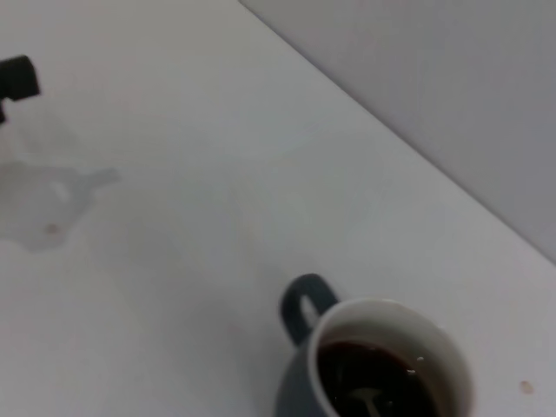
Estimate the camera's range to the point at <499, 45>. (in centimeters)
The camera is 38.8 centimeters from the point at <499, 45>.

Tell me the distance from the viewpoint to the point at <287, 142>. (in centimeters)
Close to 46.7 centimeters.

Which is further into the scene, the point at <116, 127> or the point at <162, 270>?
That's the point at <116, 127>.

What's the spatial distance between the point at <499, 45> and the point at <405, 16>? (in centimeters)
Approximately 9.1 centimeters.

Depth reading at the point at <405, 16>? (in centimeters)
It's about 44.6 centimeters away.

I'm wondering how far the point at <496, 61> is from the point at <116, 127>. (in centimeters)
I get 30.4 centimeters.

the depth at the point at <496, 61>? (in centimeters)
39.4 centimeters from the camera.

